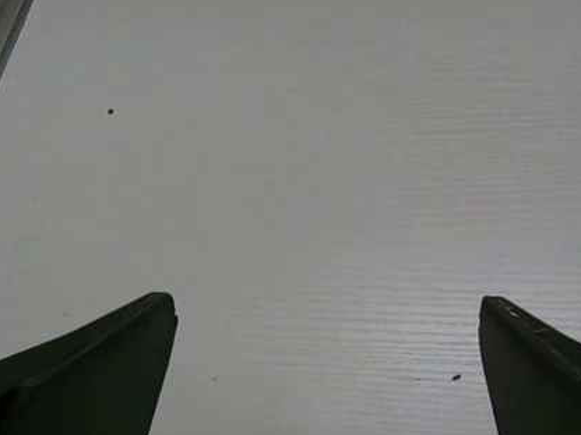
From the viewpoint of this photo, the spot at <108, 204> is 30.4 centimetres away.
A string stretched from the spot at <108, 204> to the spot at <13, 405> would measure 23.1 centimetres.
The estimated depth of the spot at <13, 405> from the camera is 8.3 centimetres.
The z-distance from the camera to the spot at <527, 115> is 27.3 centimetres.
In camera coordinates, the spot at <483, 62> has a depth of 29.4 centimetres.
